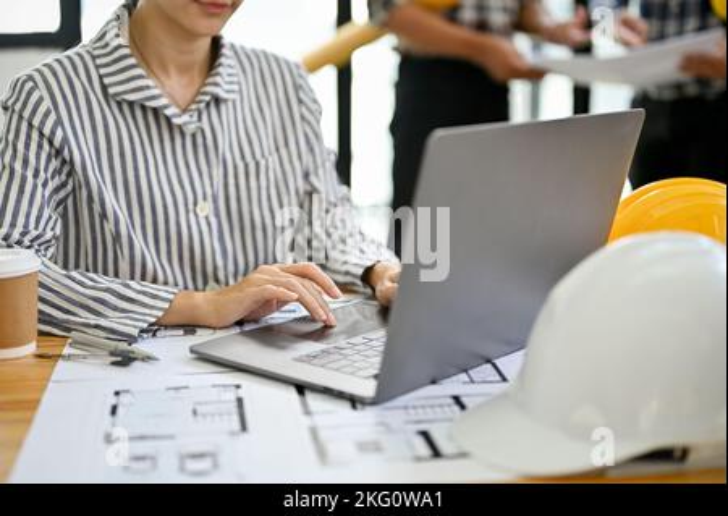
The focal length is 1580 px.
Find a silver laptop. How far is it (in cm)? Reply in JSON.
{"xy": [489, 259], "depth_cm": 154.5}
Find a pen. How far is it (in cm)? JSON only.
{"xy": [109, 346], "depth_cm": 172.2}
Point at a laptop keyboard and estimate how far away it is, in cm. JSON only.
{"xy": [351, 356], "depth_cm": 166.1}
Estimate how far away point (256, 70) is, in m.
2.236
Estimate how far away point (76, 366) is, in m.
1.675
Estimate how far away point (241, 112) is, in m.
2.188
